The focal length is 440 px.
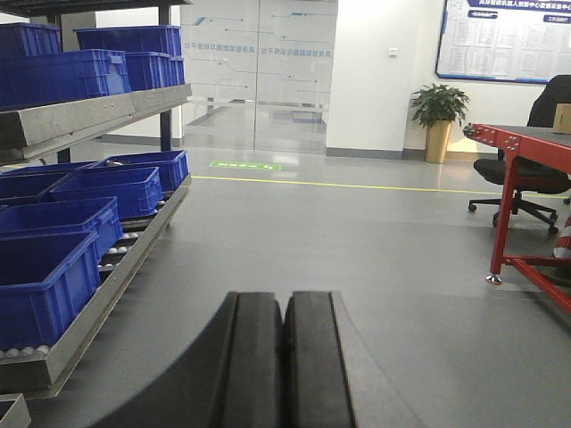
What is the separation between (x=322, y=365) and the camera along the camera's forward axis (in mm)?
86

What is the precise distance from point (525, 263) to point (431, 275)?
45.9 centimetres

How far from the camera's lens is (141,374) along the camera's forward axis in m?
1.470

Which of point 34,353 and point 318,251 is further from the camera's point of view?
point 318,251

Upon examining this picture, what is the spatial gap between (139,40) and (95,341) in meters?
1.434

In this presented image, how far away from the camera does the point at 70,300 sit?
44.46 inches

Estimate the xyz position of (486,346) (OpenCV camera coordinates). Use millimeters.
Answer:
(825, 600, 1739)

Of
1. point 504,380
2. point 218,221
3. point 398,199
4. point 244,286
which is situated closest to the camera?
point 504,380

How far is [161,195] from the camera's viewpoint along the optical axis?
223.1 centimetres

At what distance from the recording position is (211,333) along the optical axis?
95mm

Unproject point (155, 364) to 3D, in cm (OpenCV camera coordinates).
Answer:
(-42.6, 59.1, 152.5)

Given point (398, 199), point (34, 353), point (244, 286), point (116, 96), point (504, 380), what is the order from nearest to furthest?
point (34, 353)
point (116, 96)
point (504, 380)
point (244, 286)
point (398, 199)

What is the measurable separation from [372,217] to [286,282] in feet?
4.177

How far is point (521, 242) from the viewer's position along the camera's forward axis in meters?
2.865

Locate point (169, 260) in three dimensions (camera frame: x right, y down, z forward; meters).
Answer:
(-0.575, 0.351, 2.324)

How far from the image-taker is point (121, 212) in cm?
196.0

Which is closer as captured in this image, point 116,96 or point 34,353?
point 34,353

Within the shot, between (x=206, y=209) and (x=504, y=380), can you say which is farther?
(x=206, y=209)

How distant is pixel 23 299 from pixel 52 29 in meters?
1.222

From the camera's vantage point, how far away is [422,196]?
3843mm

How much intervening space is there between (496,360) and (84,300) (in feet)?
4.831

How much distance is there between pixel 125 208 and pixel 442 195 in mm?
2902

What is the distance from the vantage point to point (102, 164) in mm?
2506
